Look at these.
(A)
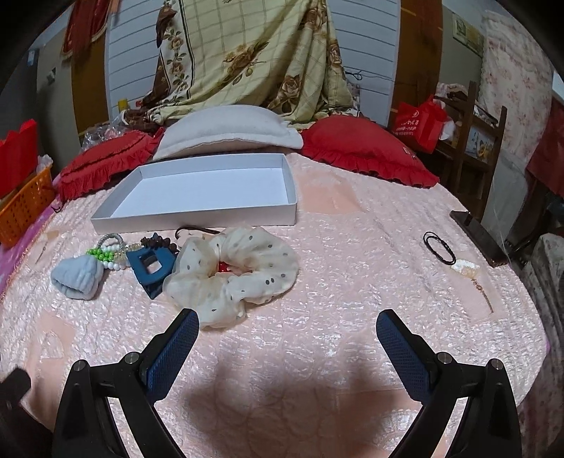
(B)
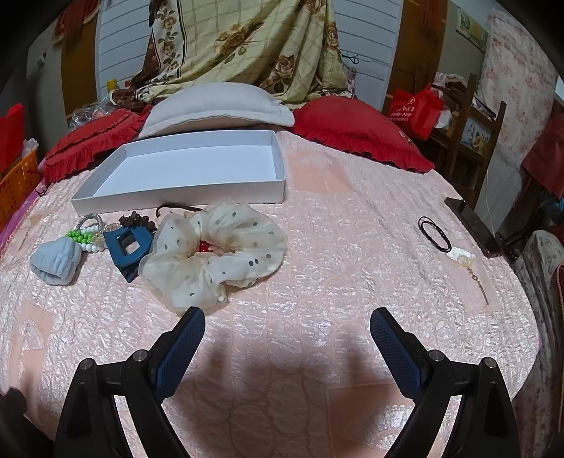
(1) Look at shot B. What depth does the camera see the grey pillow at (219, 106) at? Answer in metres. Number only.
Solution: 0.398
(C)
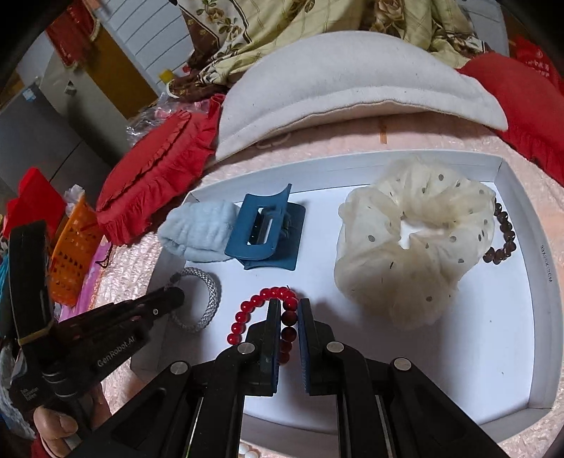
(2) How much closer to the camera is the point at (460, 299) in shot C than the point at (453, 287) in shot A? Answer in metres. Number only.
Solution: 0.113
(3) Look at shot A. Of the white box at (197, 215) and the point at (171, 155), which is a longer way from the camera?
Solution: point at (171, 155)
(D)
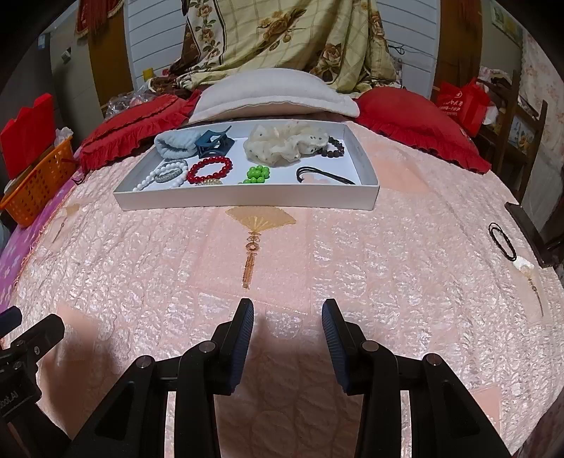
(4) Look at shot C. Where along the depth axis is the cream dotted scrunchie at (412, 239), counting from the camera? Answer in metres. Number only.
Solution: 0.110
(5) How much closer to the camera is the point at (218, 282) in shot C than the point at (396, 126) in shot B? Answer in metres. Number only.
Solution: 0.238
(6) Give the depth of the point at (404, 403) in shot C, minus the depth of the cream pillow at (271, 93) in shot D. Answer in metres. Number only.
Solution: -0.328
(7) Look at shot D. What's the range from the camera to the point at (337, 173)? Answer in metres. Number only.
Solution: 0.274
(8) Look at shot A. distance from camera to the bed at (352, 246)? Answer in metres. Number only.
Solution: 0.268
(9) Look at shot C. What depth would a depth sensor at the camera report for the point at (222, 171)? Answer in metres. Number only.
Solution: 0.276
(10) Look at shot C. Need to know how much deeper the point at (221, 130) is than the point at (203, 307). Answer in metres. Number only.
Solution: 0.065
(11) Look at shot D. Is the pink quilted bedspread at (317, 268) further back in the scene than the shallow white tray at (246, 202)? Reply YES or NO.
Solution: NO.
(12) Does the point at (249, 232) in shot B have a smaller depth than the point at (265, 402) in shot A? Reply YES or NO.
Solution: NO.
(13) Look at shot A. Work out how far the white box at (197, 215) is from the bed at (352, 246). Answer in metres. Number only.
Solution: 0.204
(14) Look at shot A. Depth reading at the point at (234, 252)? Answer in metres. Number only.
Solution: 0.207
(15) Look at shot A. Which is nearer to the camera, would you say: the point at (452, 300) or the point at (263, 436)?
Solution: point at (263, 436)
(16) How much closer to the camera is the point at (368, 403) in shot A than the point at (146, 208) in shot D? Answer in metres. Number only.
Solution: 0.110
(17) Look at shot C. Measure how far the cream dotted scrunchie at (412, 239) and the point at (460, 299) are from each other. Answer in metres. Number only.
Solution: 0.058
